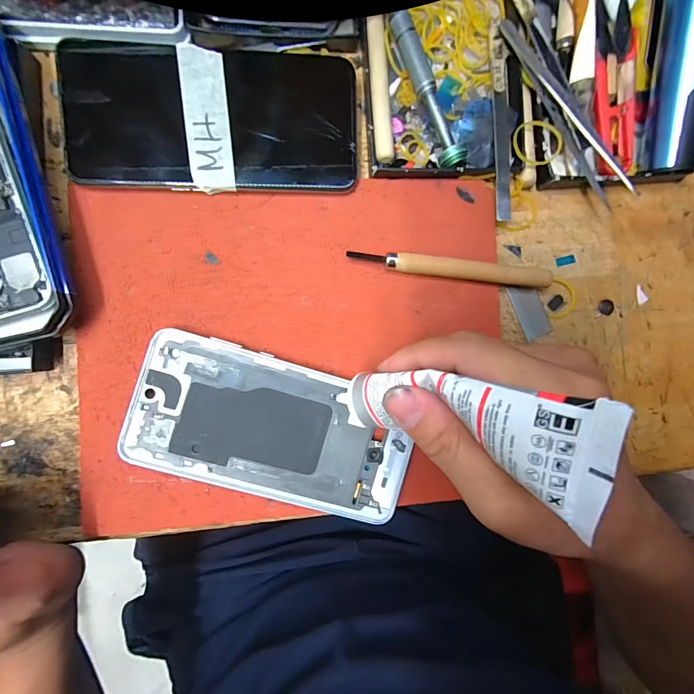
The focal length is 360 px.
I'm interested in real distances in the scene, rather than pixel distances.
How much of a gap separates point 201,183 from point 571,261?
24.1cm

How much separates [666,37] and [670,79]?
0.023m

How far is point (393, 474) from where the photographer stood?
217 millimetres

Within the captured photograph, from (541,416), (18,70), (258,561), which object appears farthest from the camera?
(258,561)

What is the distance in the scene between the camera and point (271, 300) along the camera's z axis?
0.217 m

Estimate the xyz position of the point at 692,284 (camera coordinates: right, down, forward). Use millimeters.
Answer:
(242, -43, 251)

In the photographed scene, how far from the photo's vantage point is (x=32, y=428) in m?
0.204

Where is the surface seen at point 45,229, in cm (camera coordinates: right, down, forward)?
(-15.2, -5.9, 18.1)

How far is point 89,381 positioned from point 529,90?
316mm

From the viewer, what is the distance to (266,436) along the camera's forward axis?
0.685 ft

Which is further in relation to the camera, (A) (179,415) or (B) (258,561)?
(B) (258,561)

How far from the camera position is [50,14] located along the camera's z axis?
0.615ft

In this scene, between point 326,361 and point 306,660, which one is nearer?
point 326,361

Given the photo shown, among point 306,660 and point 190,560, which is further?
point 190,560

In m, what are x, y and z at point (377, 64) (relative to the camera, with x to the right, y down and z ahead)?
(0.018, -0.166, 0.211)

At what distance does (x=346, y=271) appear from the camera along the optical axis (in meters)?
0.221

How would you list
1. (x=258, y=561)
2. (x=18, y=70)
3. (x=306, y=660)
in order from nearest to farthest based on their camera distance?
(x=18, y=70), (x=306, y=660), (x=258, y=561)

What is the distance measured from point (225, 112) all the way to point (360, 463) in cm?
21.5

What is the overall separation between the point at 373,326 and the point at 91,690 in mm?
311

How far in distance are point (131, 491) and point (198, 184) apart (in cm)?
17.8

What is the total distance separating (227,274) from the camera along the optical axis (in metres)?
0.213

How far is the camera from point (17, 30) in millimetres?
190

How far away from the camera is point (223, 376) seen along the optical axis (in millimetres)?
205
